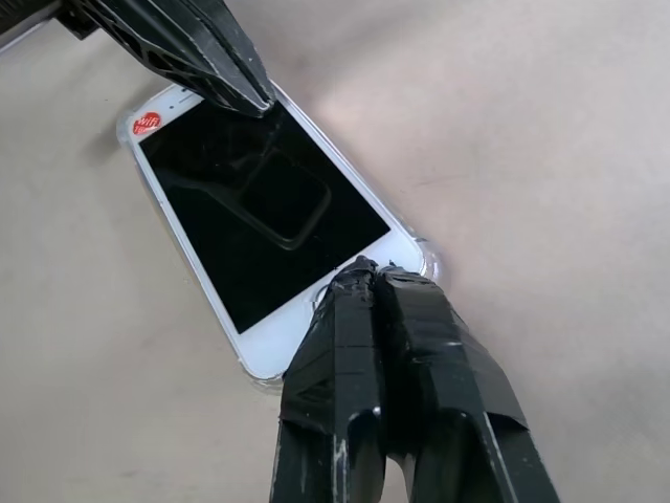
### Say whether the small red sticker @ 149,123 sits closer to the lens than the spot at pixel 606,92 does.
no

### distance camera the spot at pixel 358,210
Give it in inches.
4.7 inches

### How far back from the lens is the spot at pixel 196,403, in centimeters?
11.7 centimeters

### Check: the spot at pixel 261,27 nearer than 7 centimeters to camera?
no

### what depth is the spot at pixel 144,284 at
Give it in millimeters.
139 millimeters

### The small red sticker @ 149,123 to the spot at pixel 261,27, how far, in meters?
0.057 meters

